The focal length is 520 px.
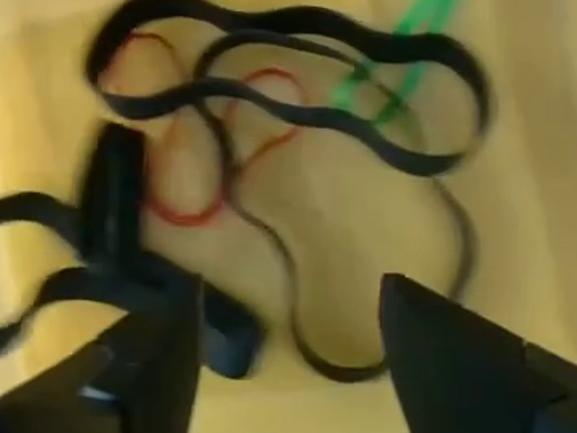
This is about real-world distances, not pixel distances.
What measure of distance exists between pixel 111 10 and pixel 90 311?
0.411 feet

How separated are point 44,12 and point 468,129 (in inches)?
7.06

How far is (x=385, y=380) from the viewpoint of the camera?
200mm

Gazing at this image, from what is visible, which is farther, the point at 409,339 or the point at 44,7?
the point at 44,7

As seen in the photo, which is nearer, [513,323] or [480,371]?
[480,371]

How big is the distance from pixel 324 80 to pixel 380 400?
0.405 feet

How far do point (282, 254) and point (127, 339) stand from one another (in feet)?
0.425

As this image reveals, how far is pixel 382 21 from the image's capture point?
198 mm

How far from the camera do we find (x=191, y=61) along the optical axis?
0.673 feet

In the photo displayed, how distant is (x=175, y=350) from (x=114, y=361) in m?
0.013

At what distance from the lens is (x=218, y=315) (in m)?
0.192

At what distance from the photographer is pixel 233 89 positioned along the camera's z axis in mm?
198

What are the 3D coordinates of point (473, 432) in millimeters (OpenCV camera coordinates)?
(25, 30, 74)

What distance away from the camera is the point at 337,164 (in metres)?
0.200

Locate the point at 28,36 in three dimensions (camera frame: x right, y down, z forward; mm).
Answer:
(-112, -77, 213)

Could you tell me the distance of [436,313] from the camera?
8.6cm

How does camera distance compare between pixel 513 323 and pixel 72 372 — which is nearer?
pixel 72 372

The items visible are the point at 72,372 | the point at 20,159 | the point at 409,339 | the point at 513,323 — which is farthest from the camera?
the point at 20,159

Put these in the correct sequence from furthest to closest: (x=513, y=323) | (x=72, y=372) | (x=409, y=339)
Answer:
1. (x=513, y=323)
2. (x=409, y=339)
3. (x=72, y=372)

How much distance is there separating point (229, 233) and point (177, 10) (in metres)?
0.090

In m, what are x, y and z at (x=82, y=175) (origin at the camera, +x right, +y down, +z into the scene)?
(-0.080, -0.016, 0.195)

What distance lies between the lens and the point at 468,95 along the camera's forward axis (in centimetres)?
19.5

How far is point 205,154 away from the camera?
20.5 centimetres
